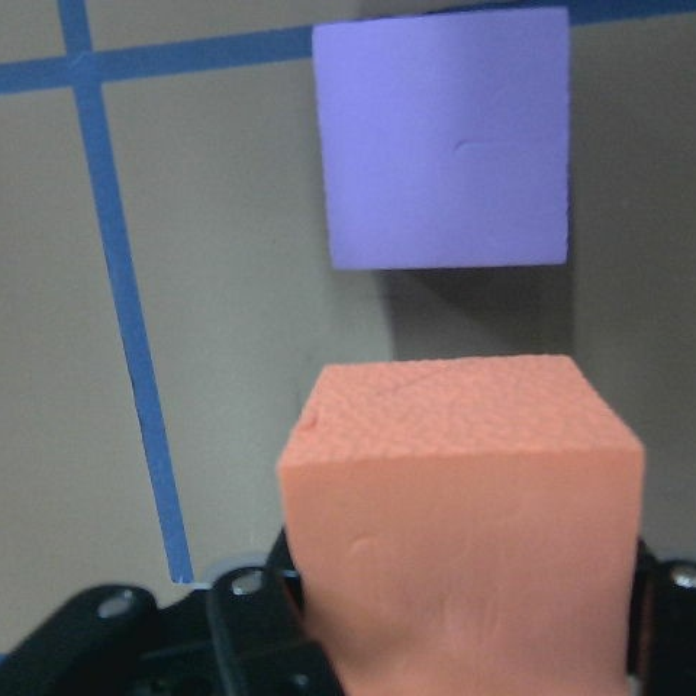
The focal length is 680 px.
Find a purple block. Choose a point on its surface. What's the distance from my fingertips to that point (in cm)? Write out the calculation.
Where the fingertips would meet: at (452, 510), depth ≈ 15.9 cm
Purple block: at (447, 138), depth ≈ 16.3 cm
Forward = object depth - fingertip depth = 16.3 - 15.9 = 0.4 cm
Right of the fingertips ≈ -0.1 cm
Down from the fingertips ≈ -8.9 cm
Total distance = √(forward² + right² + down²) = √(0.4² + (-0.1)² + (-8.9)²) = 8.9 cm
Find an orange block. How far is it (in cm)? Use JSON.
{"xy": [464, 506], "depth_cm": 11.4}
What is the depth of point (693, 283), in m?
0.227
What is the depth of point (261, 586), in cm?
10.8
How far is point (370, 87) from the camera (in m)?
0.162
